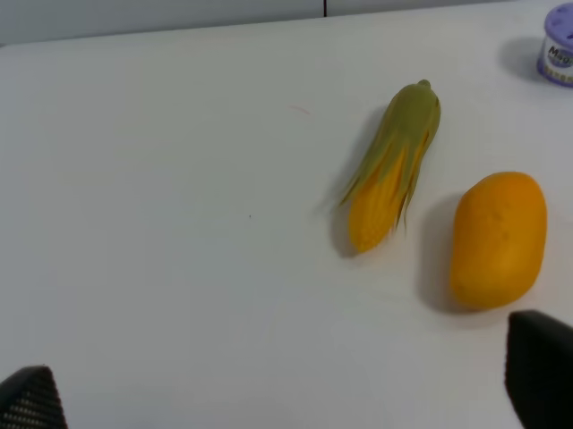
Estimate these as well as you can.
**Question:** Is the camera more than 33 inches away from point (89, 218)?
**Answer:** no

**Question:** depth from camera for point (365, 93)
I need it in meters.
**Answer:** 0.556 meters

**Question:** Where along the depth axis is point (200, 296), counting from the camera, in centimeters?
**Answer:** 41.5 centimeters

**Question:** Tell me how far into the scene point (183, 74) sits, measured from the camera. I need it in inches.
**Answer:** 23.4 inches

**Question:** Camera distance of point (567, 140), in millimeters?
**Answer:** 496 millimeters

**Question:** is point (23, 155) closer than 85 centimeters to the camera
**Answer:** yes

